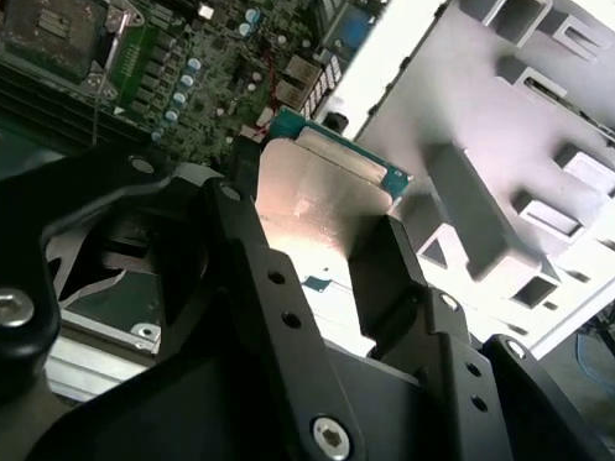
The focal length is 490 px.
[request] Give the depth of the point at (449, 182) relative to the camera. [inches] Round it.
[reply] The point at (449, 182) sits about 14 inches away.
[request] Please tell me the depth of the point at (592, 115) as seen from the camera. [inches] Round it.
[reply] Maybe 15 inches.
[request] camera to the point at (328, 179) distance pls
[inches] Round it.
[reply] Roughly 6 inches.
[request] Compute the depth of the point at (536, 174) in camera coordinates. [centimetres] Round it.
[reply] That's 40 centimetres.
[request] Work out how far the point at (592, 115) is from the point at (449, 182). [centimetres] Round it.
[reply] Best guess: 12 centimetres.
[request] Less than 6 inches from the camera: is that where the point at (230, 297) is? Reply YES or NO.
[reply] YES.
